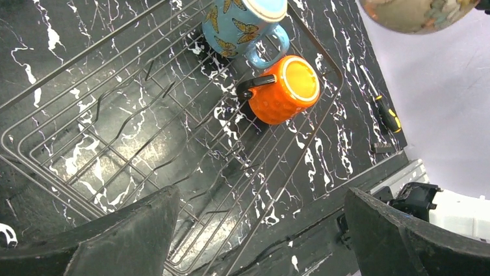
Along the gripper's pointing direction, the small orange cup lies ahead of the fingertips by 25.0 centimetres.
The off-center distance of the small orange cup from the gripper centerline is 2.5 centimetres right.
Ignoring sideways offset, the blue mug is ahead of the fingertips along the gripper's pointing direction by 30.1 centimetres.
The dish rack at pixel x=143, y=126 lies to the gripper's left.
